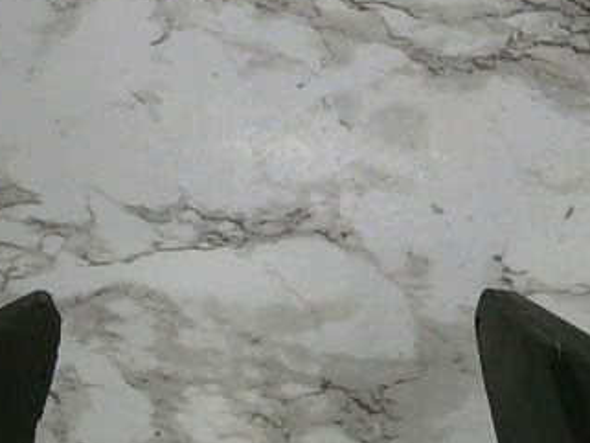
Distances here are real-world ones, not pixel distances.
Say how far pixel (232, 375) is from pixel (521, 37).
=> 0.19 m
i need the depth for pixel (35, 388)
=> 0.14 m
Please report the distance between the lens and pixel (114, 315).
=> 0.32 m
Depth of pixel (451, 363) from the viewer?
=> 0.31 m
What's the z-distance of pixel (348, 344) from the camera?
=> 0.31 m
